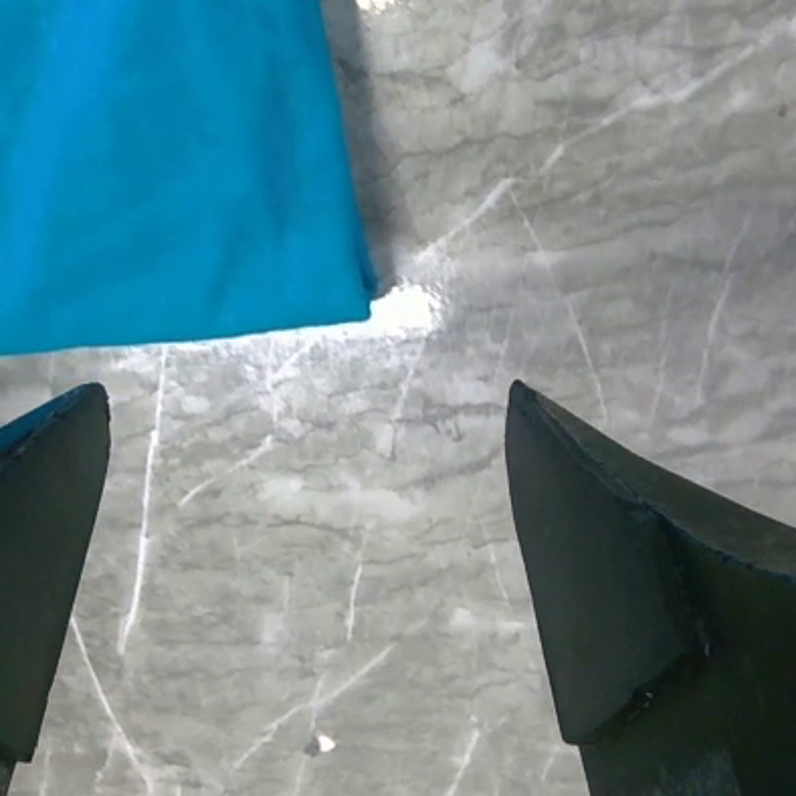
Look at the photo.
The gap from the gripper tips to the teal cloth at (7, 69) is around 138 mm.
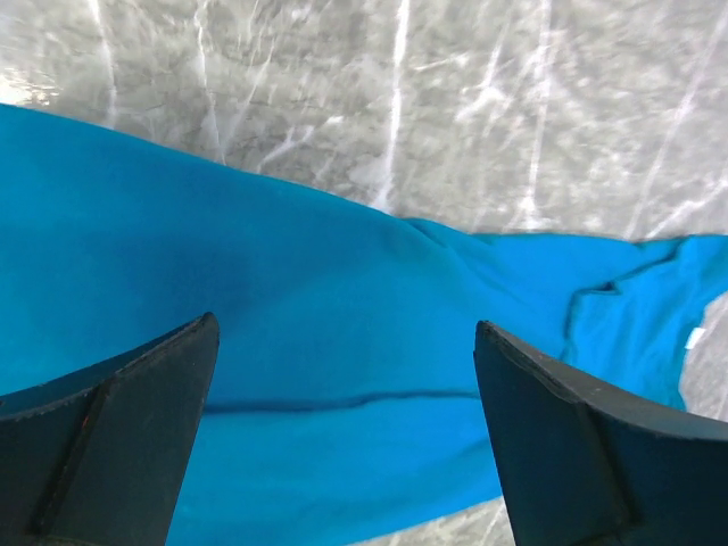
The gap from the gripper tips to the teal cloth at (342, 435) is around 126 mm.
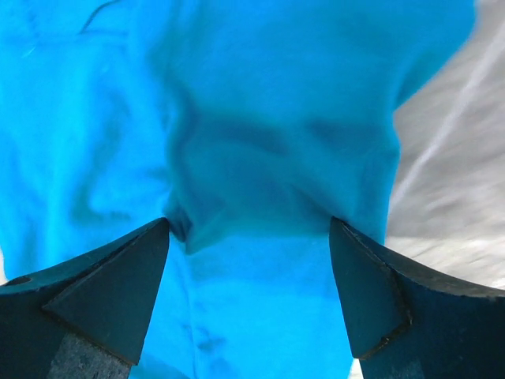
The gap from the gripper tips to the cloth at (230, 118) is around 52 mm.
